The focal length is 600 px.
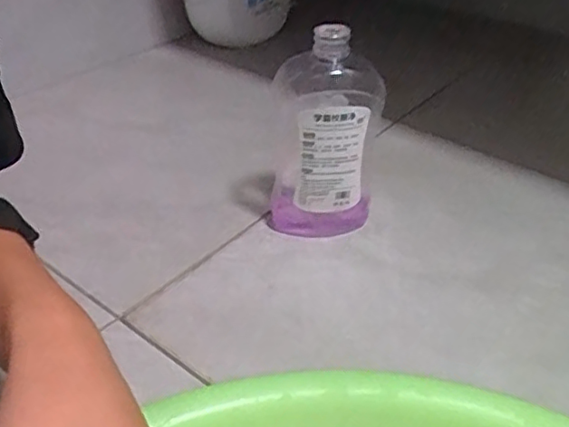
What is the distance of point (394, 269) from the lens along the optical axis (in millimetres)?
495

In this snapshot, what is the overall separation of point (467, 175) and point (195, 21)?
44.8 cm

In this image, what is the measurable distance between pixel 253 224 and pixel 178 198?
8.9cm

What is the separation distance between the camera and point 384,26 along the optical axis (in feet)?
2.559

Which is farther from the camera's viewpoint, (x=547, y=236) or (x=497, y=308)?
(x=547, y=236)

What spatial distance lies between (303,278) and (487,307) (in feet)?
0.477

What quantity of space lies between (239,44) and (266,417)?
0.693m

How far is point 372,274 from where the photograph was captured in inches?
19.26

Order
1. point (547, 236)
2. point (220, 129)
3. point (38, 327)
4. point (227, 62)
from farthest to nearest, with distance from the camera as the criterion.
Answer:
1. point (227, 62)
2. point (220, 129)
3. point (547, 236)
4. point (38, 327)

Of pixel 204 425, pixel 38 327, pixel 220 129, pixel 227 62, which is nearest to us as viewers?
pixel 38 327

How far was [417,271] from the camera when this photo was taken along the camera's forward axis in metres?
0.492

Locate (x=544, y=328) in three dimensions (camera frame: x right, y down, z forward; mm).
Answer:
(194, 87, 448)

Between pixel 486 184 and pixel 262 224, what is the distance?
23.8 centimetres

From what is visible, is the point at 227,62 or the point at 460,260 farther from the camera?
the point at 227,62

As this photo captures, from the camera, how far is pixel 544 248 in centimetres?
50.7

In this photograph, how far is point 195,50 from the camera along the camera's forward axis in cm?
84.9

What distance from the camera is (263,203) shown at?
562 mm

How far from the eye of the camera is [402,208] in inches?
21.82

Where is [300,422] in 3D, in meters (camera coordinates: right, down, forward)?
(0.006, 0.084, 0.239)

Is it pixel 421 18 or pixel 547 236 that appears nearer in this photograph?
pixel 547 236

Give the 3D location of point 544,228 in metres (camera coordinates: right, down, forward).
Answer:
(0.230, 0.013, 0.528)

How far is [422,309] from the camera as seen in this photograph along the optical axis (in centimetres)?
46.4

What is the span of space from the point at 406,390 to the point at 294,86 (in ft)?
0.968
